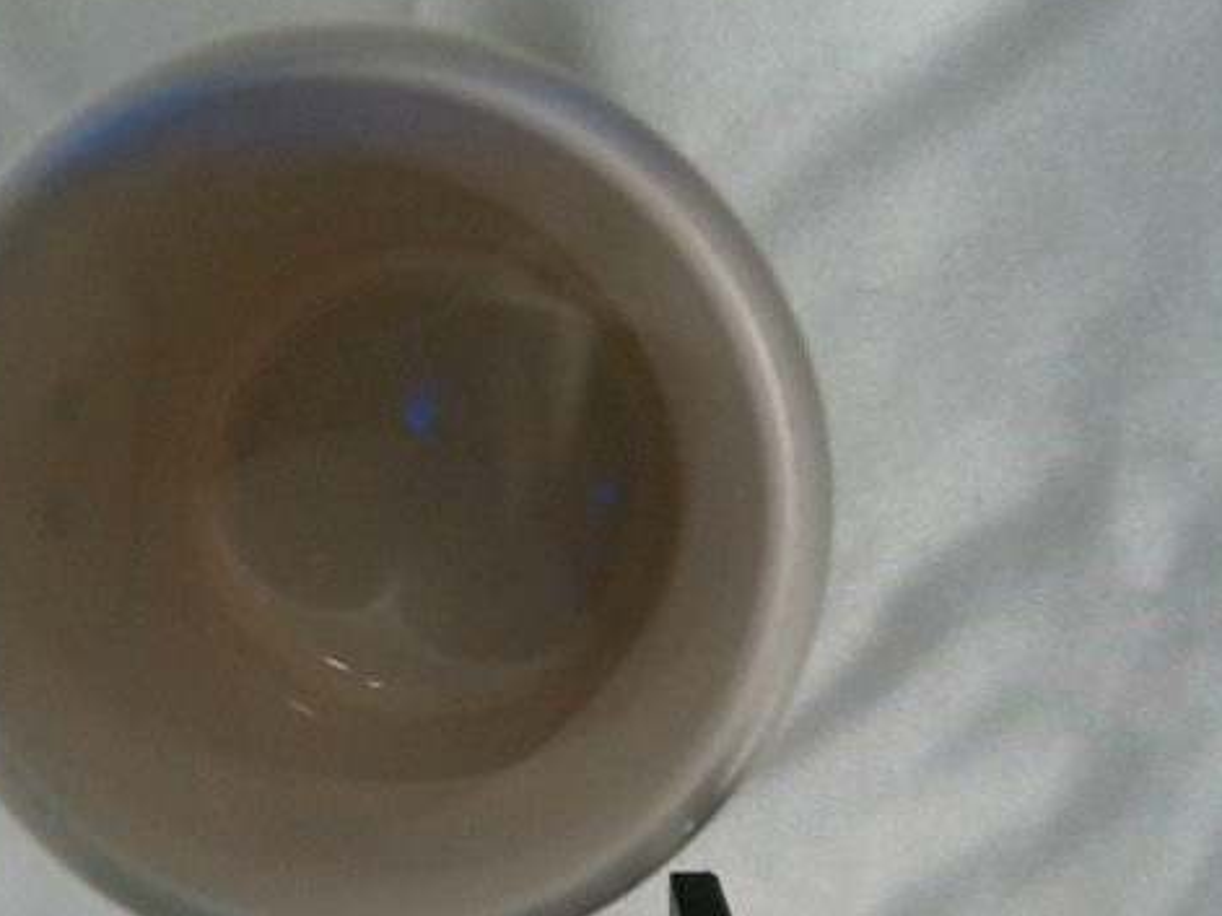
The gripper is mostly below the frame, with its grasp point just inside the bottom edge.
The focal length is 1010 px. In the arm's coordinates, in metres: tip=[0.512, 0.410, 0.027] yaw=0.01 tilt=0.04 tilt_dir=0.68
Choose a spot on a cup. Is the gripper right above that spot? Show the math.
Cup: pixel (356, 442)
Spot straight below the gripper: (484, 914)
Offset right in the image ≈ -0.022 m
Offset up in the image ≈ 0.077 m
Image right, in the arm's axes = (cos(yaw), sin(yaw)) = (cos(0.01), sin(0.01)) = (1.000, 0.010)
Image up, in the arm's axes = (-sin(yaw), cos(yaw)) = (-0.010, 1.000)
Move = offset right × image right + offset up × image up = -0.022 × (1.000, 0.010) + 0.077 × (-0.010, 1.000) = (-0.023, 0.077) m
New position = tip + move = (0.512, 0.410) + (-0.023, 0.077) = (0.489, 0.487) m
Distance to move = √((-0.023)² + 0.077²) = 0.080 m
Lined up (within 0.02 m)? 0.080 ≥ 0.02, so no
